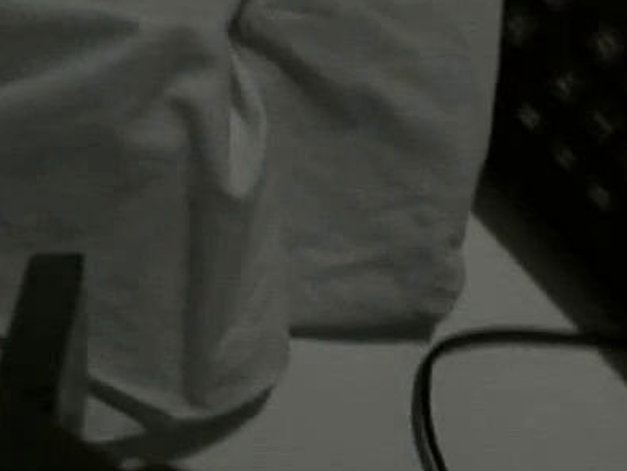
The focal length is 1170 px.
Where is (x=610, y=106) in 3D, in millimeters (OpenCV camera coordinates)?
(103, -46, 427)

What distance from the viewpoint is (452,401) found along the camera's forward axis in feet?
1.50

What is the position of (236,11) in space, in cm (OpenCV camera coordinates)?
(-2.7, -7.8, 40.3)

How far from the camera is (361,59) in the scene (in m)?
0.41

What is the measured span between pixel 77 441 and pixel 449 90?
317 millimetres

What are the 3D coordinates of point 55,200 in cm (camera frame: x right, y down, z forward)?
(-8.6, -1.2, 38.2)

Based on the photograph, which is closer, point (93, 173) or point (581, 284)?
point (93, 173)

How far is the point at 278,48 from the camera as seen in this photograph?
1.340 ft

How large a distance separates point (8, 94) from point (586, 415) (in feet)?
0.82

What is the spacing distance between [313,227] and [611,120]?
0.365 feet

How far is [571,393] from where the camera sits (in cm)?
46.3

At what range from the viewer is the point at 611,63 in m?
0.42

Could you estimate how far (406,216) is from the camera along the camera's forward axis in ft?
1.39

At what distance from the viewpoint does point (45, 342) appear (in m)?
0.13

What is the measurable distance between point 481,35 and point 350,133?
56 millimetres

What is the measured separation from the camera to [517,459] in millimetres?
465

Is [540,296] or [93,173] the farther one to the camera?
[540,296]

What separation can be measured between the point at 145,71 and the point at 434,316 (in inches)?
5.62

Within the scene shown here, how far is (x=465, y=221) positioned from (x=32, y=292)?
29.9 centimetres

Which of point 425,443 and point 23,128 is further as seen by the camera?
point 425,443

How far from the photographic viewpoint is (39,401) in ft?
0.39
